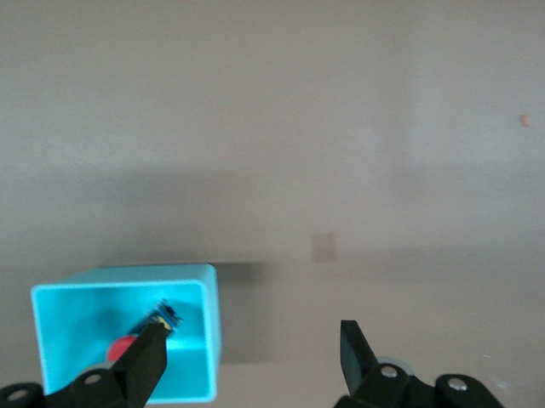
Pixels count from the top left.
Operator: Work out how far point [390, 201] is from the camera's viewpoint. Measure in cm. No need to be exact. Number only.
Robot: 33
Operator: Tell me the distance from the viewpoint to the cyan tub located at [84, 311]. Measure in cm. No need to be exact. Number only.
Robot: 33
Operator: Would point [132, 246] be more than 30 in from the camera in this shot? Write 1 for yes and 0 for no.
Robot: 0
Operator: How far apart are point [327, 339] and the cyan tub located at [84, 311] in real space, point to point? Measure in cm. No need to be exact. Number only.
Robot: 25
